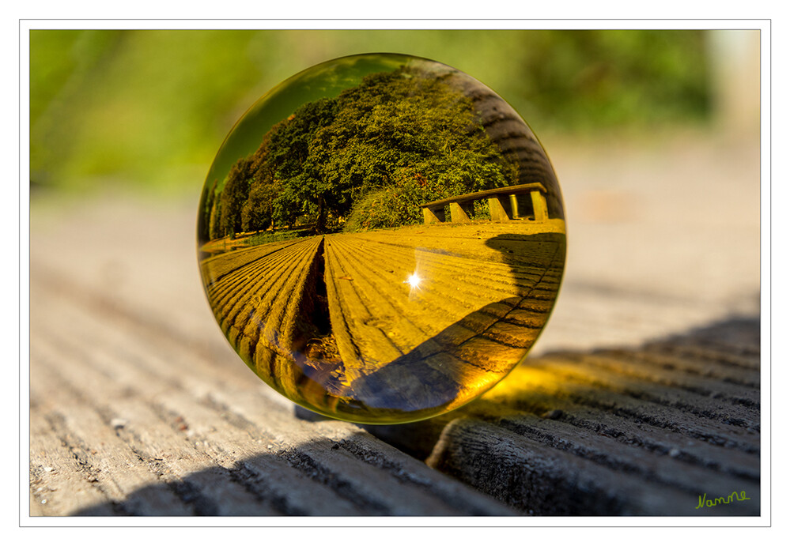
A grasp on the crystal ball requires a jaw opening of about 8.0 centimeters.
